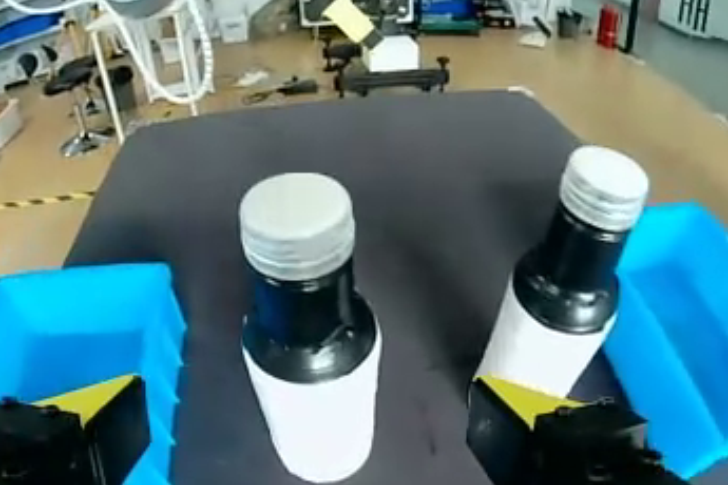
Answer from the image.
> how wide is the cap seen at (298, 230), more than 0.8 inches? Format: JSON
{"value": true}
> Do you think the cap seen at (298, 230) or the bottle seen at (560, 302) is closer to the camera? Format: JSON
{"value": "cap"}
